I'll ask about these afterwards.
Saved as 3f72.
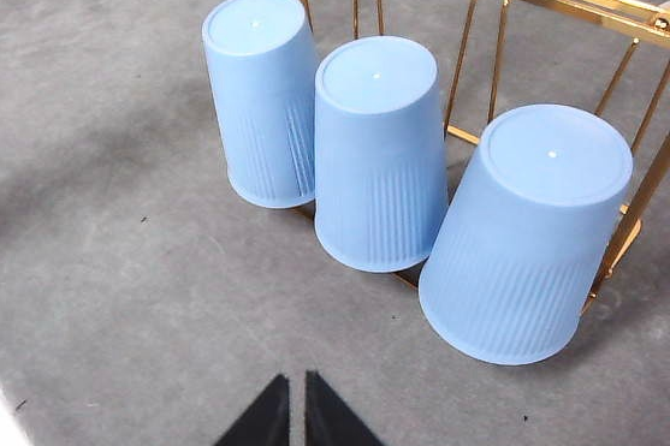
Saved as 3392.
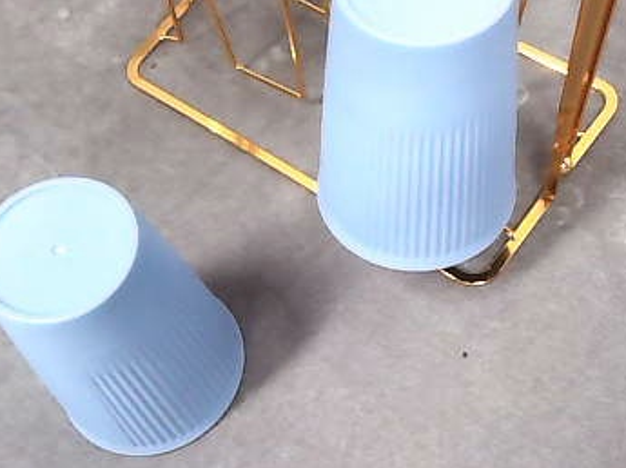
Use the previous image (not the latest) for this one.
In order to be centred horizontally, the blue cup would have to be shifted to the left.
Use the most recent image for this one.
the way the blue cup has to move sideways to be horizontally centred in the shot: right.
